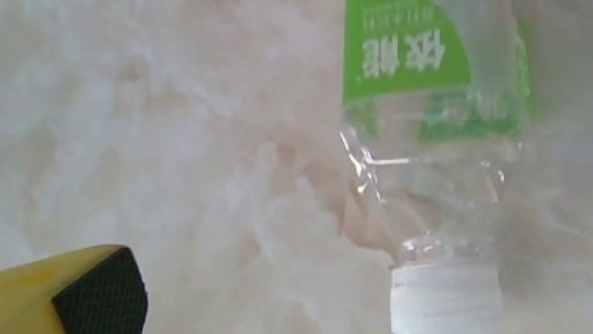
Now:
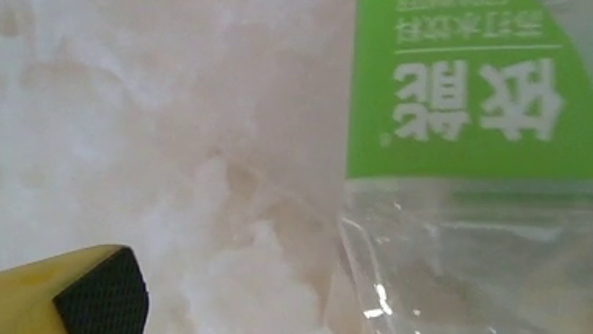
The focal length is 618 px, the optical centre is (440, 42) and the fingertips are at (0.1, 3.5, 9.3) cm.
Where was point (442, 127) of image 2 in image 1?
[386, 69]
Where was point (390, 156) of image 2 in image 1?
[361, 87]
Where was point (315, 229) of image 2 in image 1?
[334, 176]
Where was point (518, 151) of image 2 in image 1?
[424, 74]
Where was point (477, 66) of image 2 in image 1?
[403, 37]
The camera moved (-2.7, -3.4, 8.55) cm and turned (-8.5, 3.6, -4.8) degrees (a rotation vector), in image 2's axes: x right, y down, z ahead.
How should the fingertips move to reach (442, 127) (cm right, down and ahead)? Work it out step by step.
In image 1: (386, 69)
Lens distortion: small
Corrected for the turn = (386, 69) rotated by (8.5, -3.6, 4.8) degrees = (348, -29)
Parallax in y = -29 - 127 = -156 px
Pixels from centre = -29 - 42 = -71 px
Depth = (focal length × move down - pixels from centre × move ahead) / parallax = (618 × (-3.4) - (-71) × 8.55) / (-156) = (-2101.2 - (-607.05)) / (-156) = -1494.15 / (-156) = 9.6 cm
Right of the camera = (x - centre x) × depth / focal length = (442 - 440) × 9.6 / 618 = 0.0 cm
Down from the camera = (y - centre y) × depth / focal length = (127 - 42) × 9.6 / 618 = 1.3 cm
From the fingertips = (right, down, depth) - fingertips = (0.0, 1.3, 9.6) - (0.1, 3.5, 9.3) = (-0.1, -2.2, 0.3) cm
Is that point where the fingertips would close? no
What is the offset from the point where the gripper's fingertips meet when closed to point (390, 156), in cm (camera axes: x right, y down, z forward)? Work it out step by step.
In image 1: (361, 87)
Lens distortion: small
Corrected for the turn = (361, 87) rotated by (8.5, -3.6, 4.8) degrees = (321, -13)
Parallax in y = -13 - 156 = -169 px
Pixels from centre = -13 - 42 = -55 px
Depth = (focal length × move down - pixels from centre × move ahead) / parallax = (618 × (-3.4) - (-55) × 8.55) / (-169) = (-2101.2 - (-470.25)) / (-169) = -1630.95 / (-169) = 9.7 cm
Right of the camera = (x - centre x) × depth / focal length = (390 - 440) × 9.7 / 618 = -0.8 cm
Down from the camera = (y - centre y) × depth / focal length = (156 - 42) × 9.7 / 618 = 1.8 cm
From the fingertips = (right, down, depth) - fingertips = (-0.8, 1.8, 9.7) - (0.1, 3.5, 9.3) = (-0.9, -1.7, 0.4) cm
Is that point where the fingertips would close? maybe
